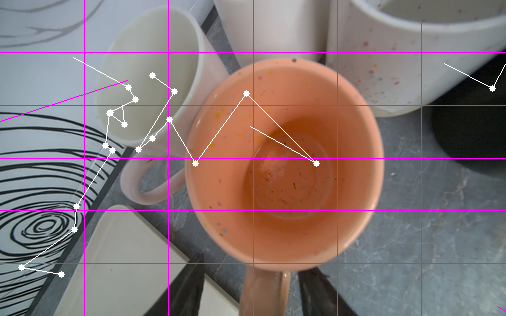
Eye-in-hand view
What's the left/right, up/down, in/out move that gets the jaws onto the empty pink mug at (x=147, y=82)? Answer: left by 7.3 centimetres, up by 7.8 centimetres, forward by 7.7 centimetres
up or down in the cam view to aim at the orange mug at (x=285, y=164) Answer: up
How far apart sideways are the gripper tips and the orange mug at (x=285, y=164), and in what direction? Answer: right by 3.3 centimetres
